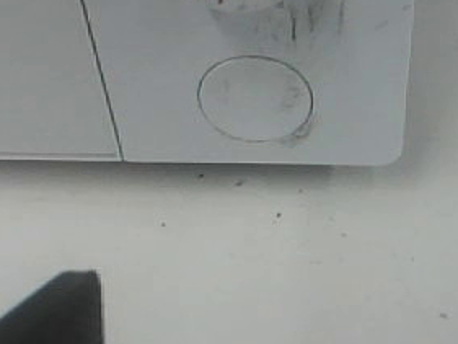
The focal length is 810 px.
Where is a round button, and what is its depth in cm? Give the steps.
Pixel: (255, 98)
Endpoints: (199, 99), (312, 99)
Size in pixels = 312 - 199 = 113 px
Physical size ≈ 3.5 cm
Depth = focal length × physical size / size in pixels = 810 × 3.5 / 113 = 25.1 cm
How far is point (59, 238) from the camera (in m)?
0.270
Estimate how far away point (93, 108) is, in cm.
25.7
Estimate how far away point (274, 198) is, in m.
0.284
